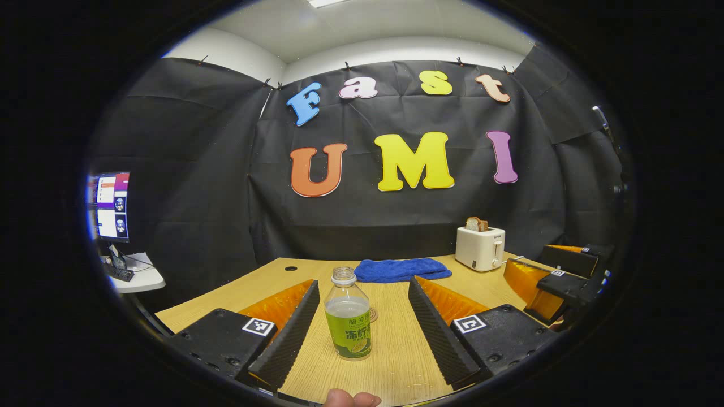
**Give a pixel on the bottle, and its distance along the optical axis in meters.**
(348, 314), 0.166 m

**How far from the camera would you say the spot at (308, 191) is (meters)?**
0.820

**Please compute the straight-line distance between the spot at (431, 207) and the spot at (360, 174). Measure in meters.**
0.351

